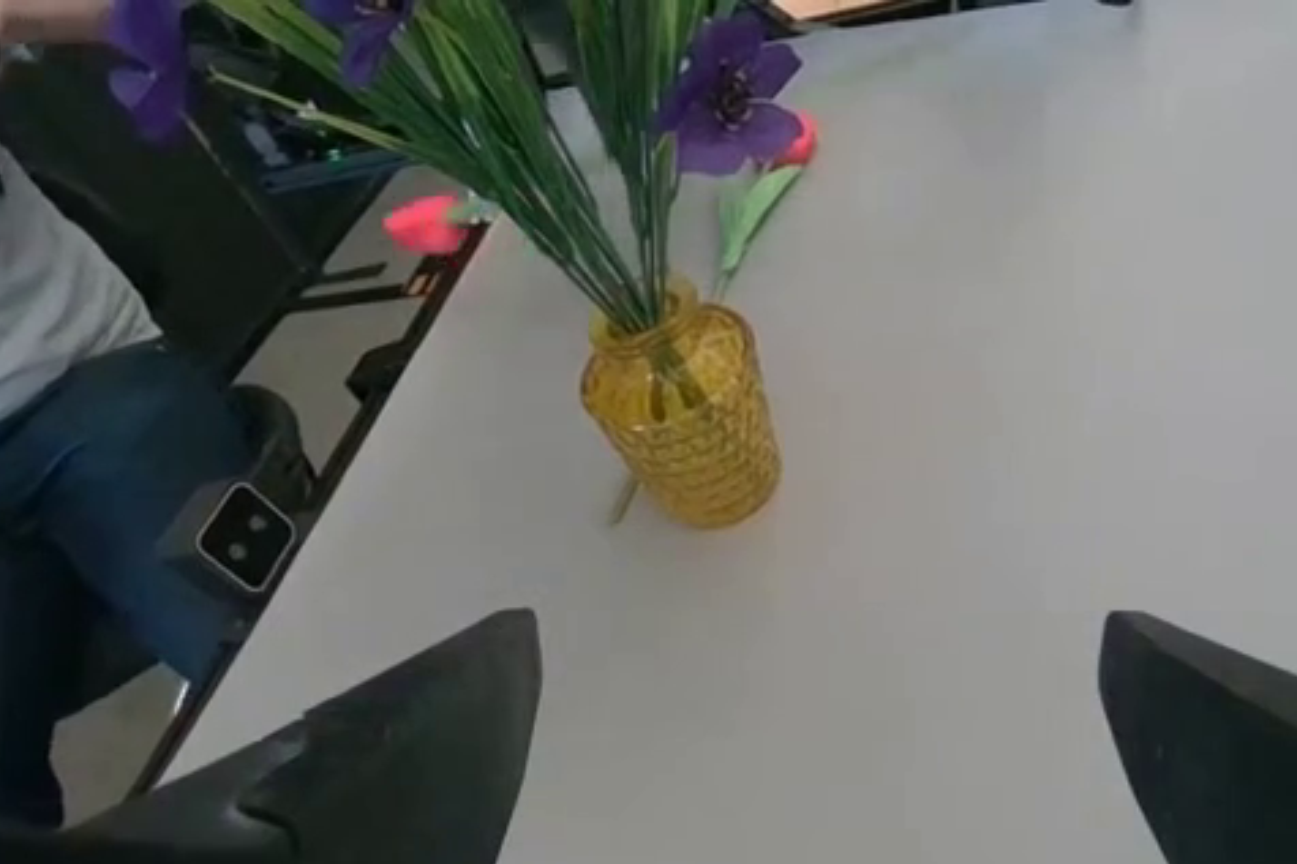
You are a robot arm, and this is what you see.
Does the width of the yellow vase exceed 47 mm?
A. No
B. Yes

B. Yes

